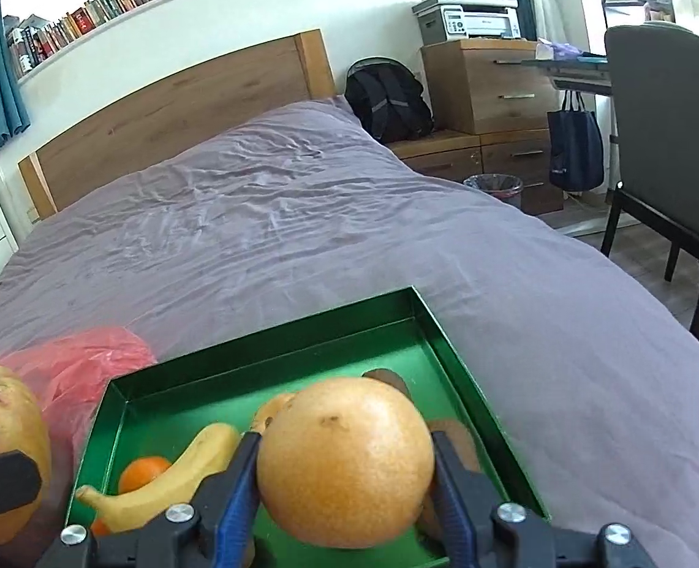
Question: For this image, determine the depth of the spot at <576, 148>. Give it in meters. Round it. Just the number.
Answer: 1.21

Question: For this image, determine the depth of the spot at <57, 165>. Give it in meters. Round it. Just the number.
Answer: 1.34

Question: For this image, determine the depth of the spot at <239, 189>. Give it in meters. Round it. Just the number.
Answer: 0.89

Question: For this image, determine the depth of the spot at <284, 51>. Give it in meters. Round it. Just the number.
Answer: 1.40

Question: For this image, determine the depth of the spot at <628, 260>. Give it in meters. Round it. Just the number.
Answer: 1.19

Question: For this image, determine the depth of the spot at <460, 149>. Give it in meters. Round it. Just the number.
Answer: 1.43

